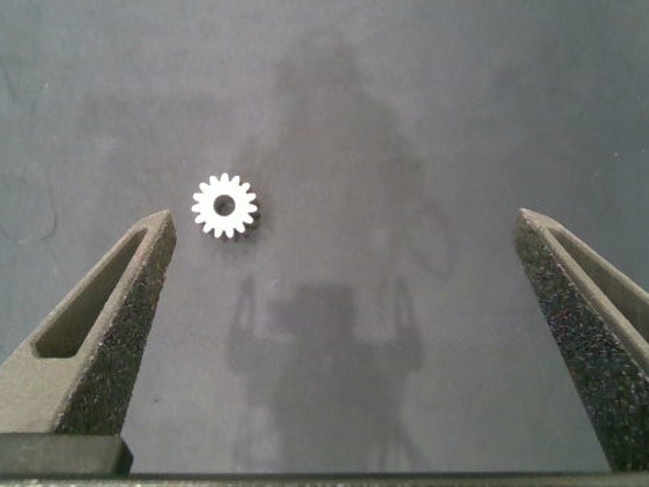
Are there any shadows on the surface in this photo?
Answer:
Yes, soft dark shadows fall across the middle of the surface.
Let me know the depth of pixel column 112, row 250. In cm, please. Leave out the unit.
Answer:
10
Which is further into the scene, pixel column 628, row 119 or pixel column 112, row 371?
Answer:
pixel column 628, row 119
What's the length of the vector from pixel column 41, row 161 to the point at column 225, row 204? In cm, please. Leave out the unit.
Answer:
14
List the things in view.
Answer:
A white gear, two gripper fingers, a grey surface
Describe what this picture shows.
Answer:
A small white gear lies on a dark grey surface between the two open fingers of a gripper.
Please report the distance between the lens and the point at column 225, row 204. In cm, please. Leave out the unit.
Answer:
30
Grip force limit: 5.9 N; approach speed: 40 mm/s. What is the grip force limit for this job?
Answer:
5.9 N
